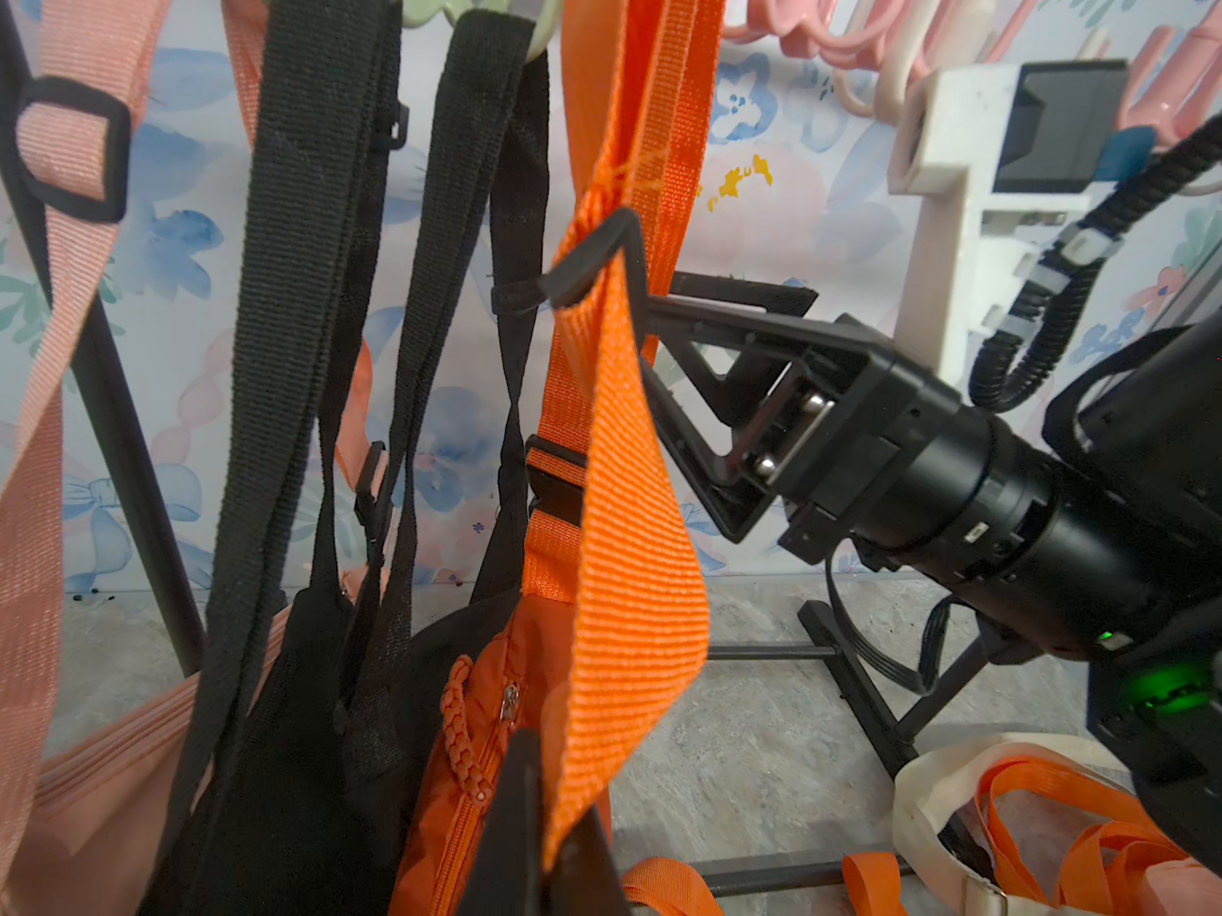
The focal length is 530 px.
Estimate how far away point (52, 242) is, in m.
0.15
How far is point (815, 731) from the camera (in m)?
0.52
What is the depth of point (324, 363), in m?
0.13
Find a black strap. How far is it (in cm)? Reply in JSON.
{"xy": [487, 48], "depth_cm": 17.2}
